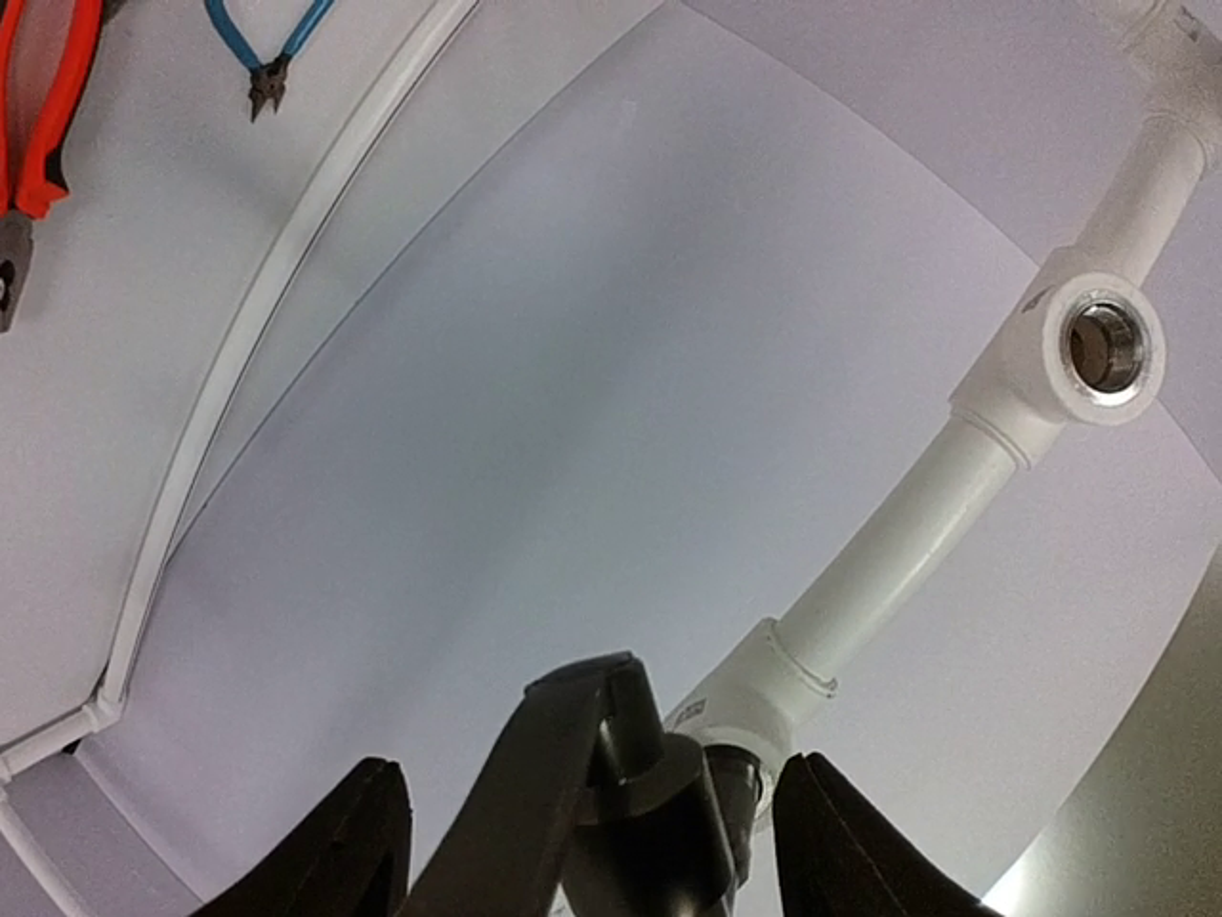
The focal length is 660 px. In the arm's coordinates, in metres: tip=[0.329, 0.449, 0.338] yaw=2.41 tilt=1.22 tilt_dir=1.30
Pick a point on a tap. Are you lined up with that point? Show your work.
Tap: at (573, 749)
Going straight down, the gripper lands at: (593, 794)
Gap right in the image ≈ 0.010 m, after correcting for the viewing angle (in raw pixels, the point is left of the landing spot)
Gap up in the image ≈ 0.021 m
Image right, in the arm's axes = (cos(yaw), sin(yaw)) = (cos(2.41), sin(2.41)) = (-0.744, 0.668)
Image up, in the arm's axes = (-sin(yaw), cos(yaw)) = (-0.668, -0.744)
Move = gap right · image right + gap up · image up = 0.010 · (-0.744, 0.668) + 0.021 · (-0.668, -0.744) = (-0.021, -0.009) m
New position = tip + move = (0.329, 0.449) + (-0.021, -0.009) = (0.308, 0.440) m
Distance to move = √((-0.021)² + (-0.009)²) = 0.023 m
Lined up (within 0.02 m)? 0.023 ≥ 0.02, so no
